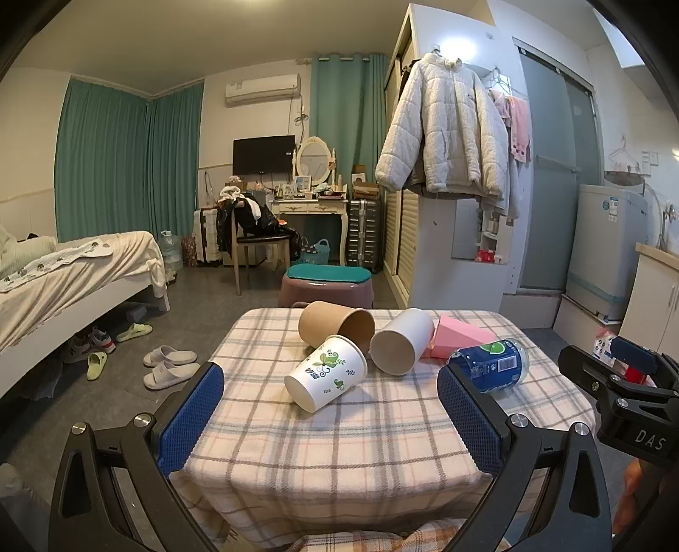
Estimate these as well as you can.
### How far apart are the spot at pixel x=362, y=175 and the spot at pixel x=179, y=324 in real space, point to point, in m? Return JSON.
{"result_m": 2.19}

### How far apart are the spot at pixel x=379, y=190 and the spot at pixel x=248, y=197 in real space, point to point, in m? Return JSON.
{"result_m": 1.24}

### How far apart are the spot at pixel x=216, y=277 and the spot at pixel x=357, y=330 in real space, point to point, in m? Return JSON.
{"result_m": 2.29}

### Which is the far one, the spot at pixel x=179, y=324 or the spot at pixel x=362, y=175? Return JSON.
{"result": "spot at pixel x=362, y=175"}

